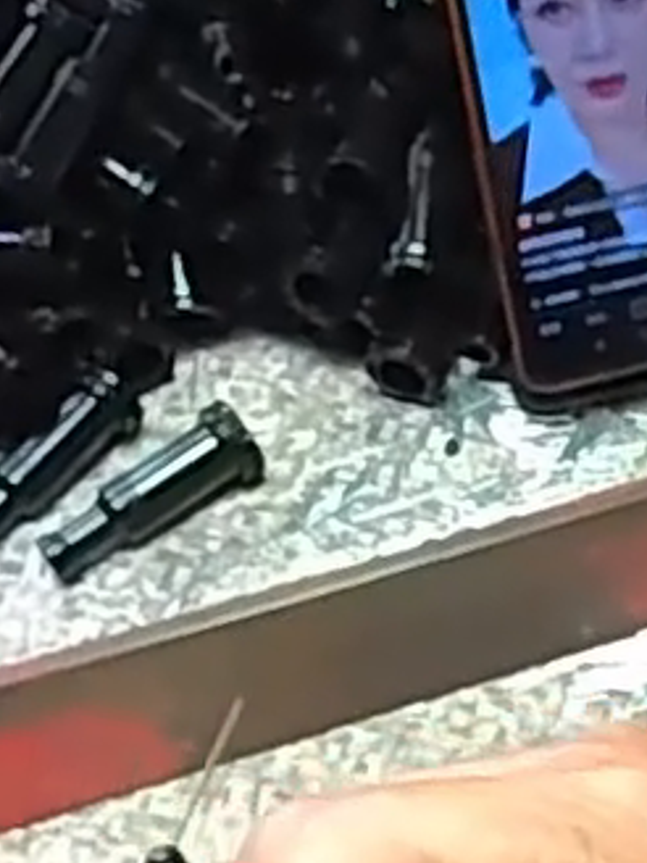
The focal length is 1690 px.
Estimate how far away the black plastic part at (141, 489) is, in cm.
48.6
